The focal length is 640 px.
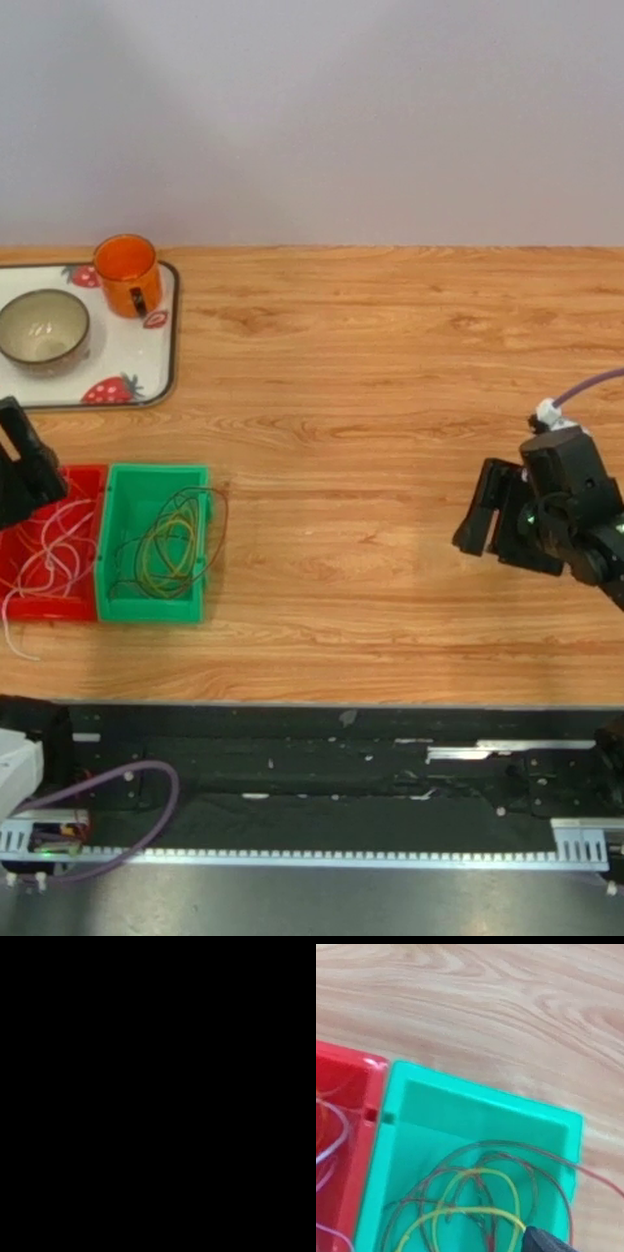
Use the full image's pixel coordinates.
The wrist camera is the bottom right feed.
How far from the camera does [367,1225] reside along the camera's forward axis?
1.070 feet

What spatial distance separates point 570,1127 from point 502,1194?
0.234 ft

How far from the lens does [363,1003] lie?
45.0 centimetres

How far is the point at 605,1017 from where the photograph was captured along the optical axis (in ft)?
1.691

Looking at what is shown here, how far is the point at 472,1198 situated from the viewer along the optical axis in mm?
430

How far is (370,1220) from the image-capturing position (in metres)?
0.328

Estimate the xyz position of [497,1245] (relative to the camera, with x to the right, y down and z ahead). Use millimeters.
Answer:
(17, 97, 418)

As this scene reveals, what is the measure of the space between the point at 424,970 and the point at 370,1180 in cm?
19.5

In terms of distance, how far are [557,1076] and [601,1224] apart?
0.111 meters

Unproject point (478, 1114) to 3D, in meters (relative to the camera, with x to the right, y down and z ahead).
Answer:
(0.004, 0.010, 0.387)

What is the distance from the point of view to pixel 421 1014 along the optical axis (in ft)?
1.517

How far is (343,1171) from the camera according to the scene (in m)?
0.345

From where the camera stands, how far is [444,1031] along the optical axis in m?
0.465

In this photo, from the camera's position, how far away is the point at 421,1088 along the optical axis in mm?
366

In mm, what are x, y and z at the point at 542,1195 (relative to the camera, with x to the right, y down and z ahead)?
(42, 59, 384)

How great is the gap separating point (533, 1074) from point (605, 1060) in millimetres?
61
